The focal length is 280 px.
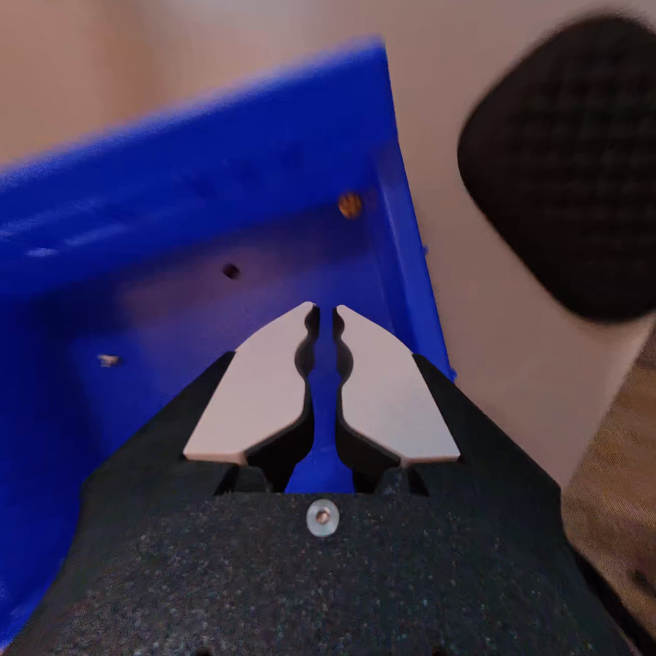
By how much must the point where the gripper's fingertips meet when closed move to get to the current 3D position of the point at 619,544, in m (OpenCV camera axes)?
(1.091, 0.819, 0.885)

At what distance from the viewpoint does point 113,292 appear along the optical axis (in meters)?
0.209

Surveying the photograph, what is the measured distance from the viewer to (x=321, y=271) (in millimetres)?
202

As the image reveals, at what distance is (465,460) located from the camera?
6.3 centimetres

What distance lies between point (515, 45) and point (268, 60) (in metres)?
0.160

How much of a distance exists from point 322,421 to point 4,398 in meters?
0.218

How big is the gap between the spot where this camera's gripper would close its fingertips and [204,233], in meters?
0.111

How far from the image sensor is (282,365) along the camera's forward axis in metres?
0.089

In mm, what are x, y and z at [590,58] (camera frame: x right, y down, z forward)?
(152, -156, 159)

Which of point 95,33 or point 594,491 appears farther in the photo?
point 594,491

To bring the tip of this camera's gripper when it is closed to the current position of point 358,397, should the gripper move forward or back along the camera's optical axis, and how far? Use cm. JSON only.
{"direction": "back", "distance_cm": 6.5}

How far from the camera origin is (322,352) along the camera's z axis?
21.1cm

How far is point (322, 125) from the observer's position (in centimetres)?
11.7

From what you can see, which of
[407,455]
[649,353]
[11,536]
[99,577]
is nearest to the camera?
[99,577]

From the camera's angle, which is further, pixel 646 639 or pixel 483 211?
pixel 646 639

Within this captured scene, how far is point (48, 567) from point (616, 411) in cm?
142.0

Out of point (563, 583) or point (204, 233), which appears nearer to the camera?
point (563, 583)

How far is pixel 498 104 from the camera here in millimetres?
166

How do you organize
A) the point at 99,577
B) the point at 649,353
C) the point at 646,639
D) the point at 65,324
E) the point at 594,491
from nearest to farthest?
the point at 99,577 < the point at 65,324 < the point at 646,639 < the point at 649,353 < the point at 594,491

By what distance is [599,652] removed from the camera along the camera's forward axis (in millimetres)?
38

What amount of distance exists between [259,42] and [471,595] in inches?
10.97

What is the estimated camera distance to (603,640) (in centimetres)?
4.0

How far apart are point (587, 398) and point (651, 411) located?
1199 mm

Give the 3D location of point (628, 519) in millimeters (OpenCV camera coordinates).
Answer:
(1102, 702, 1010)

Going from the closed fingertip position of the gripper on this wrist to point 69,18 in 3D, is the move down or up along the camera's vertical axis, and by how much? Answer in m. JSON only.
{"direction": "up", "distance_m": 0.200}

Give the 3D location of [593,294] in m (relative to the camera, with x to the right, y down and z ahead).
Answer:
(0.174, -0.022, 0.180)

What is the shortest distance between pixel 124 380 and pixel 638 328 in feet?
1.271
